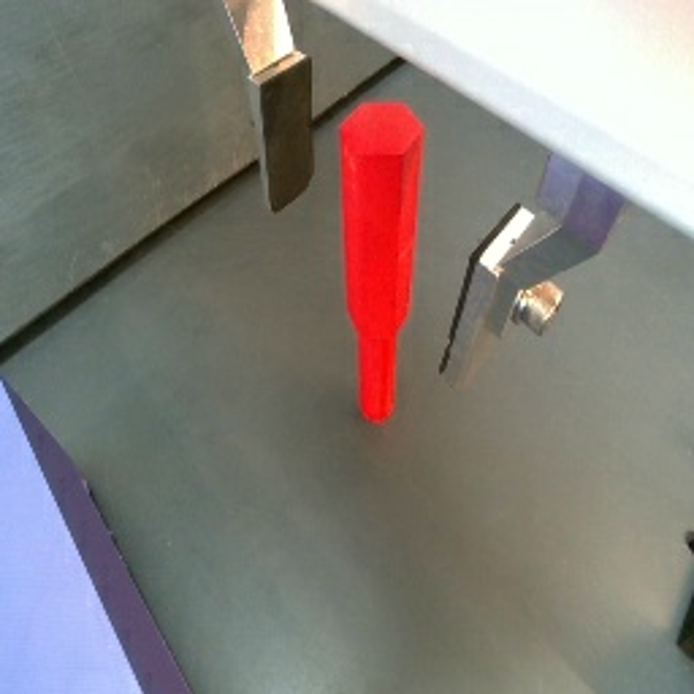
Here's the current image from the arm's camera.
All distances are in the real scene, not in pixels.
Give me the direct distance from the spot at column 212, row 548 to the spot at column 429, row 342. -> Somewhere around 11.8 centimeters.
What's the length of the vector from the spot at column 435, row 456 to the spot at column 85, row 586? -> Just about 12.5 centimeters.
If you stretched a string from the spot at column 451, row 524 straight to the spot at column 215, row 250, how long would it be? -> My estimate is 17.0 centimeters.
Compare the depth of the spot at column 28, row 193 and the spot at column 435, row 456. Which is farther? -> The spot at column 28, row 193, I'd say.
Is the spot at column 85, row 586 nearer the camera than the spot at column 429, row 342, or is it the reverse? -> The spot at column 85, row 586, it seems.
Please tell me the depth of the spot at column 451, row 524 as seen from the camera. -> Roughly 16.1 centimeters from the viewpoint.
